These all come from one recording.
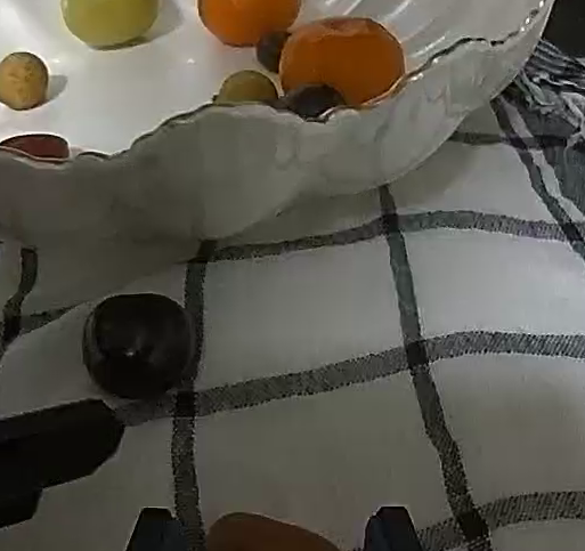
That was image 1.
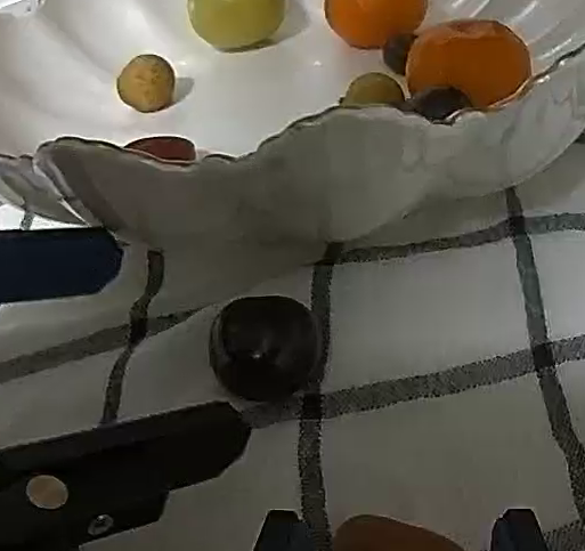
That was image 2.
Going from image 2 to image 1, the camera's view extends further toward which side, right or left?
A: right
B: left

A

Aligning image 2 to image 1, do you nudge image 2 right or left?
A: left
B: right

A

